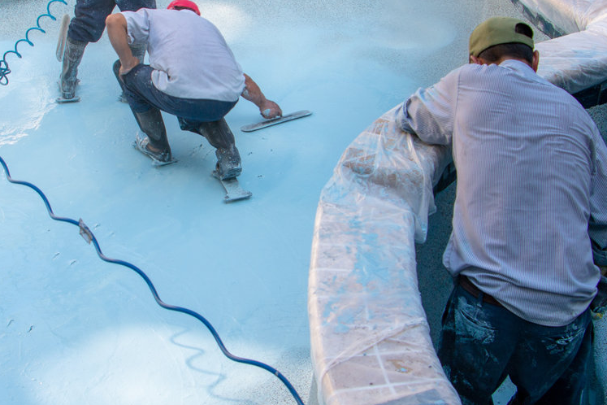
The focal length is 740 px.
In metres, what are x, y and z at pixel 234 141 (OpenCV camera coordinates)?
(-0.33, -0.28, 3.46)

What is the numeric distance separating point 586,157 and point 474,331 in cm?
51

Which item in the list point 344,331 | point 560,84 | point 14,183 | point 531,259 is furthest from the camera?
point 14,183

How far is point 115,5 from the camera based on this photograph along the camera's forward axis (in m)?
4.15

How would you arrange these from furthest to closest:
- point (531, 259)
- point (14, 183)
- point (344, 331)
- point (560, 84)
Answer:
point (14, 183), point (560, 84), point (531, 259), point (344, 331)

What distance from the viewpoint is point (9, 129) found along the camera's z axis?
3.84m

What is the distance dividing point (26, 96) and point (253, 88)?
1.43 metres

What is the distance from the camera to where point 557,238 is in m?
1.82

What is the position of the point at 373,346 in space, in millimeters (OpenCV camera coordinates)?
(133, 279, 1503)

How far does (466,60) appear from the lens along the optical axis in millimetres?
4595

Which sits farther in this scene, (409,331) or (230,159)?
(230,159)

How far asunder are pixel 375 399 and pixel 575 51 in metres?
1.60

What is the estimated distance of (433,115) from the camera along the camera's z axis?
6.84 ft

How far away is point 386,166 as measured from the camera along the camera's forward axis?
2017mm

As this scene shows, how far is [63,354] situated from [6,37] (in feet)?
9.97

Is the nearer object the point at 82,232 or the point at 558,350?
the point at 558,350

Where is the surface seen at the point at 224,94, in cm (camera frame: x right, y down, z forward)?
(-35, -48, 325)

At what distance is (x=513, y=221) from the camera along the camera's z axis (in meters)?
1.82

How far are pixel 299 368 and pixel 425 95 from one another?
1050mm

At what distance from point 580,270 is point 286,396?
1090 millimetres

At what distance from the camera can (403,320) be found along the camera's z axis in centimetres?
157

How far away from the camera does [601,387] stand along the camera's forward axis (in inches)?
91.0

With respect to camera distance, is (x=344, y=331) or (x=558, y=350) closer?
(x=344, y=331)
